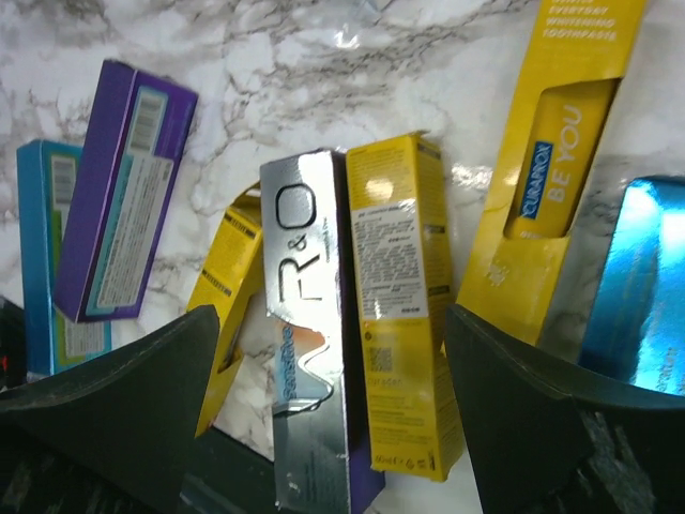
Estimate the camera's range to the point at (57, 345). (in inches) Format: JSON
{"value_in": 12.8}

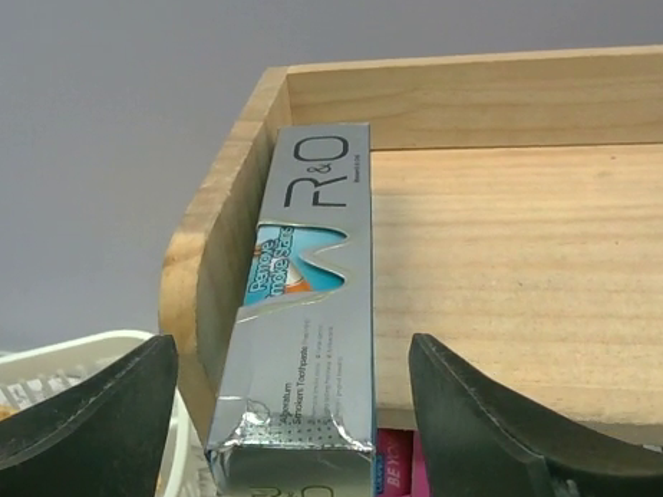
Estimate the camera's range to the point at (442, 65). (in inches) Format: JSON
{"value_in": 12.5}

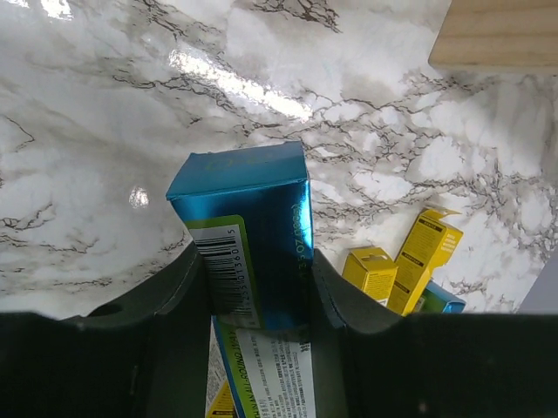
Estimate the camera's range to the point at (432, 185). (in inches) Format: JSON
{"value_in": 13.3}

